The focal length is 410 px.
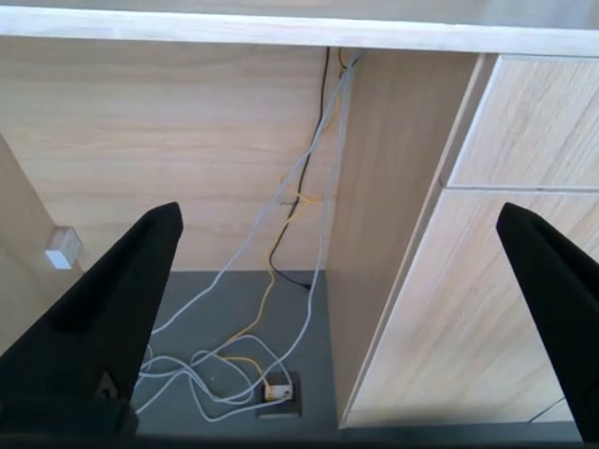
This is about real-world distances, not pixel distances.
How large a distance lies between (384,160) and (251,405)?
2.399 ft

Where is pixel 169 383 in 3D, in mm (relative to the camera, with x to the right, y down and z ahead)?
(-324, 400, 1060)

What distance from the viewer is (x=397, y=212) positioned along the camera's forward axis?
0.528 m

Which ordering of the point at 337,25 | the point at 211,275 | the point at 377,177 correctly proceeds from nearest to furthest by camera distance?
the point at 337,25 < the point at 377,177 < the point at 211,275

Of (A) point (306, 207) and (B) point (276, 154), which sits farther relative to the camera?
(A) point (306, 207)

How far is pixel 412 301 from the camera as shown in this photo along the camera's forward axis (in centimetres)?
54.2

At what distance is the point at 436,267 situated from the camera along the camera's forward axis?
48.7 cm

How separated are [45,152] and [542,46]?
0.983m

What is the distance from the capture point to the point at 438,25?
0.918 feet

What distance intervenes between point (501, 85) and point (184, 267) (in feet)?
3.562

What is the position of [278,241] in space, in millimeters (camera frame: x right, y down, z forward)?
(-55, 51, 1173)

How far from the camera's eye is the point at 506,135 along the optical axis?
1.147 ft

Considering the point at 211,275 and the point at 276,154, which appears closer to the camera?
the point at 276,154

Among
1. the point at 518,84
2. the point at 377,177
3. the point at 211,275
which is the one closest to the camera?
the point at 518,84

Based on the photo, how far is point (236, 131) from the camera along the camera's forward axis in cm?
91.7

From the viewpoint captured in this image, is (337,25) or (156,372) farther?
(156,372)

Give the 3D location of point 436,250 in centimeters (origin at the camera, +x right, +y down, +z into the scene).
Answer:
(15.2, 3.0, 46.4)

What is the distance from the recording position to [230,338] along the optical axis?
112.6cm

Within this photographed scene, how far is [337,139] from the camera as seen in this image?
2.985ft

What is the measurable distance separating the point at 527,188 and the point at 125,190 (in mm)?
901

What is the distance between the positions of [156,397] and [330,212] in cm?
62.7

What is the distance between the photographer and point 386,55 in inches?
23.34

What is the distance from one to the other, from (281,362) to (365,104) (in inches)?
27.52
